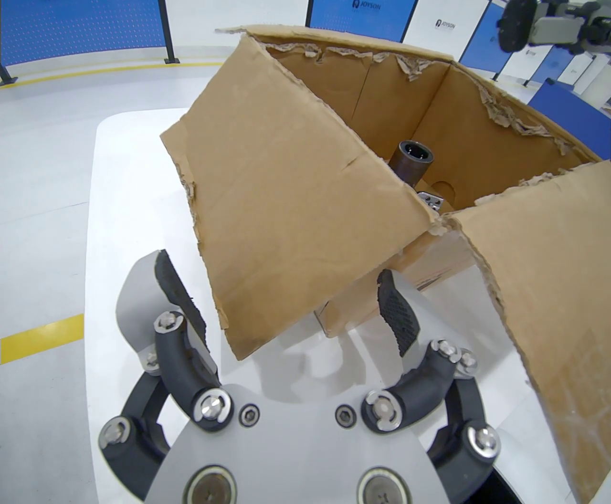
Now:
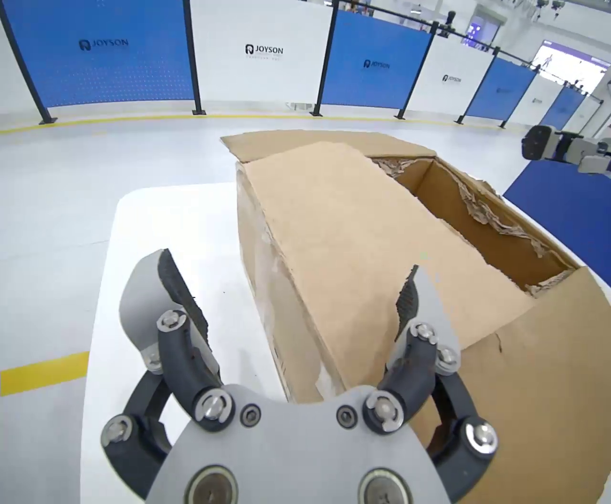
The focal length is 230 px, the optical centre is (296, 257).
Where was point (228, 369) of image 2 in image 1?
hidden
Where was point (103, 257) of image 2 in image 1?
[85, 220]
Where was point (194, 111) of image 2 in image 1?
[166, 60]
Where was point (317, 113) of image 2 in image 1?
hidden
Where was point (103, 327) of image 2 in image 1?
[97, 247]
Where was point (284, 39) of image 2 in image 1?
out of view
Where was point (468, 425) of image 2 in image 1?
on the gripper
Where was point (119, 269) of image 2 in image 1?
[107, 190]
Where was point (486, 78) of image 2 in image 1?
[480, 25]
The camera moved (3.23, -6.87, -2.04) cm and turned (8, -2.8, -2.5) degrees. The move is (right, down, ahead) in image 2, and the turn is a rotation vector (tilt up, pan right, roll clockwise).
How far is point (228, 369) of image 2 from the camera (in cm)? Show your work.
In image 1: hidden, so can't triangulate
Depth ≈ 24.7 cm
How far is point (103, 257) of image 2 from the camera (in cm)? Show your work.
In image 1: (85, 220)
Lens distortion: too large to triangulate
Depth ≈ 108.9 cm
